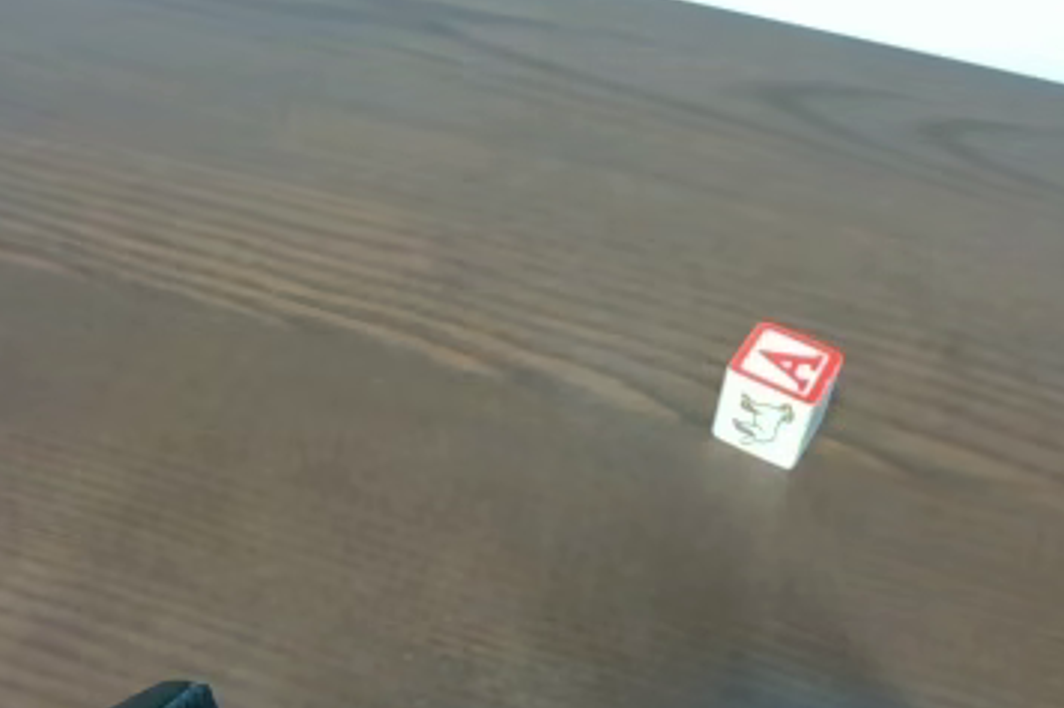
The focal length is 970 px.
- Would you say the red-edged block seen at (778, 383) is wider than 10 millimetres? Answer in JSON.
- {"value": true}
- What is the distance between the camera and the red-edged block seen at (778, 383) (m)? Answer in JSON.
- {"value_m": 0.305}
